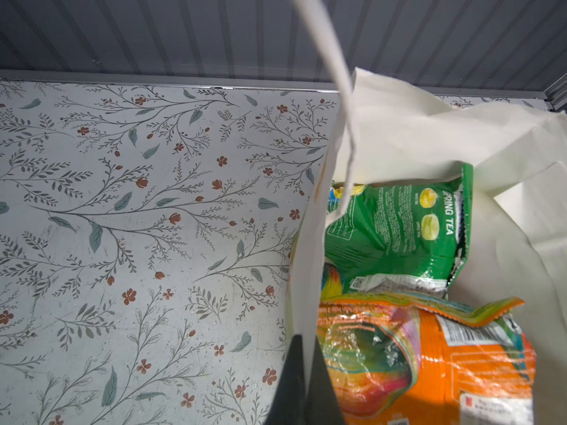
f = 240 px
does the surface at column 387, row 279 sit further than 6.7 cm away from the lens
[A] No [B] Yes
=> B
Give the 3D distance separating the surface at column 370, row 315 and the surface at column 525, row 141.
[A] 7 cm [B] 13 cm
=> B
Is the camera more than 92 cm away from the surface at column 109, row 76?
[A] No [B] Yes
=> A
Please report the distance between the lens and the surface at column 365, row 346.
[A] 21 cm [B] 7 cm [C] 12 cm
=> C
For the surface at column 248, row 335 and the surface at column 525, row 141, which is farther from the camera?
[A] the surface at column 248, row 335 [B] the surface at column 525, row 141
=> A
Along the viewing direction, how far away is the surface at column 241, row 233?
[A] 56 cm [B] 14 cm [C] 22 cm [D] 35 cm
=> D
